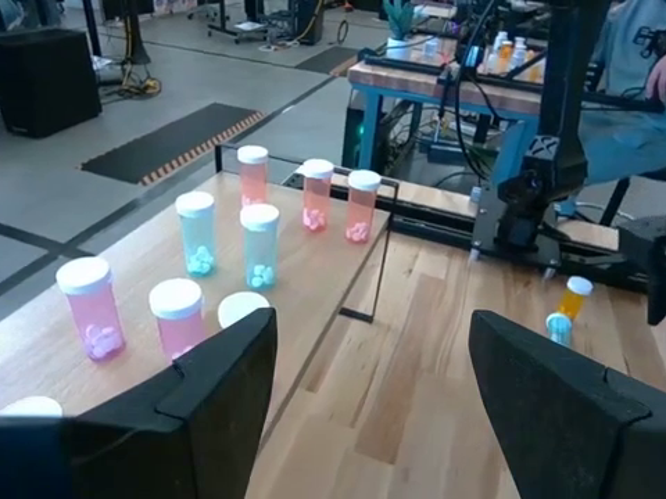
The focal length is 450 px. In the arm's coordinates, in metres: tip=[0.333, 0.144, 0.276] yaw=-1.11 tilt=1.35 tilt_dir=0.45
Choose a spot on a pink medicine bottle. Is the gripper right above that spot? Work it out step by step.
Pink medicine bottle: at (364, 180)
Spot straight below the gripper: below the image
Error right in the image ≈ 0.013 m
Error up in the image ≈ 0.269 m
Image right, in the arm's axes = (cos(yaw), sin(yaw)) = (cos(-1.11), sin(-1.11)) = (0.445, -0.896)
Image up, in the arm's axes = (-sin(yaw), cos(yaw)) = (0.896, 0.445)
Move = error right · image right + error up · image up = 0.013 · (0.445, -0.896) + 0.269 · (0.896, 0.445) = (0.247, 0.108) m
New position = tip + move = (0.333, 0.144) + (0.247, 0.108) = (0.580, 0.252) m
Distance to move = √(0.247² + 0.108²) = 0.270 m
Lined up (within 0.02 m)? 0.270 ≥ 0.02, so no
